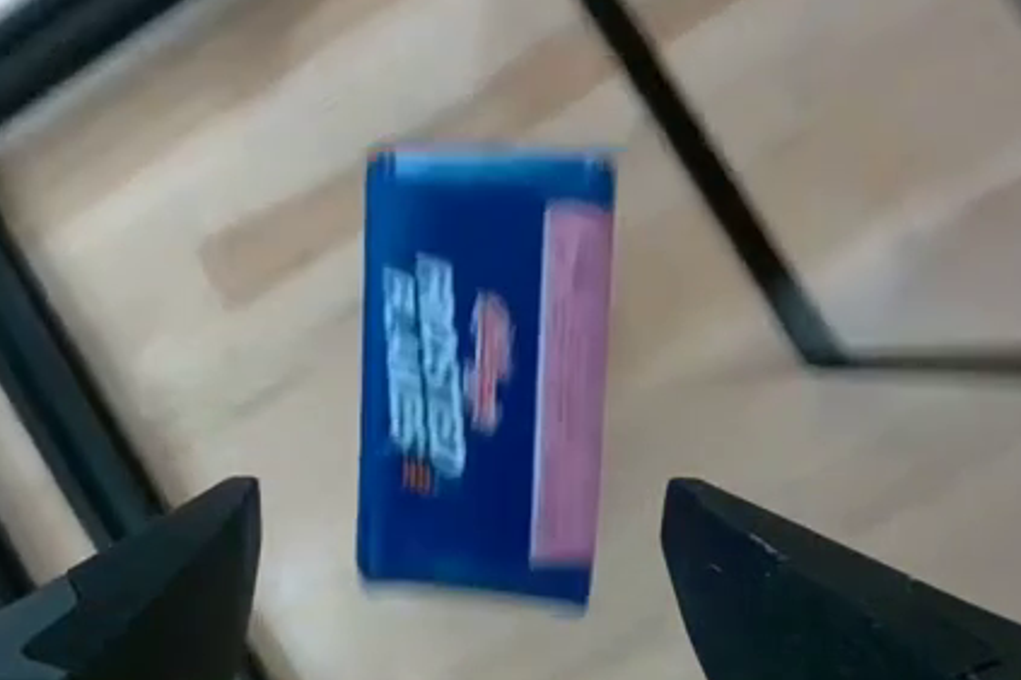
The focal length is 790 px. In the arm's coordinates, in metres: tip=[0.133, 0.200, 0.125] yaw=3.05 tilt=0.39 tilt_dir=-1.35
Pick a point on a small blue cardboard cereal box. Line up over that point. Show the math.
Small blue cardboard cereal box: pixel (488, 218)
Spot straight below the gripper: (476, 502)
Offset right in the image ≈ 0.002 m
Offset up in the image ≈ 0.044 m
Image right, in the arm's axes = (cos(yaw), sin(yaw)) = (cos(3.05), sin(3.05)) = (-0.996, 0.091)
Image up, in the arm's axes = (-sin(yaw), cos(yaw)) = (-0.091, -0.996)
Move = offset right * image right + offset up * image up = 0.002 * (-0.996, 0.091) + 0.044 * (-0.091, -0.996) = (-0.006, -0.044) m
New position = tip + move = (0.133, 0.200) + (-0.006, -0.044) = (0.127, 0.156) m
Distance to move = sqrt((-0.006)^2 + (-0.044)^2) = 0.044 m
Already lined up (within 0.02 m)? 0.044 >= 0.02, so no
